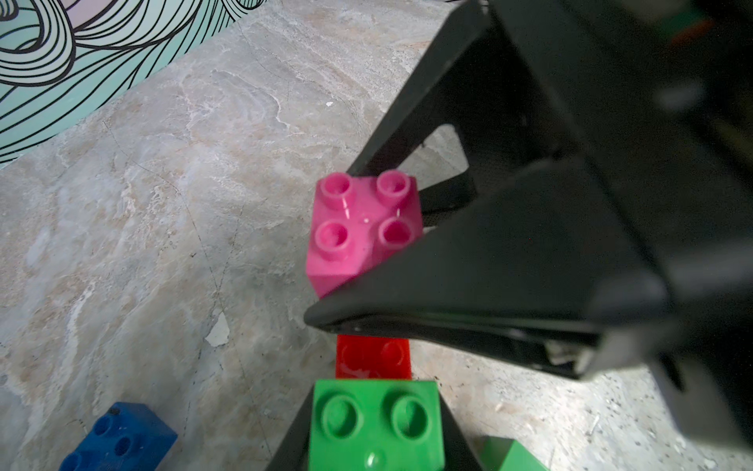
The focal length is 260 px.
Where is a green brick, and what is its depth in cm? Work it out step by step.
Pixel: (377, 419)
Edge pixels: (311, 425), (441, 425)
Apparent size = 441 - 311 = 130 px
Real size ≈ 3.0 cm
Depth = focal length · real size / apparent size = 260 · 3.0 / 130 = 6.0 cm
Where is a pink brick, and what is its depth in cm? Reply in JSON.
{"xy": [367, 221], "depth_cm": 7.2}
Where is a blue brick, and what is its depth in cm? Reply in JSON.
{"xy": [129, 440], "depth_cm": 13.1}
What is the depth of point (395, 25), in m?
0.39
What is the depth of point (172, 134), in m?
0.28
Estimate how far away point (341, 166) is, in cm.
24.9
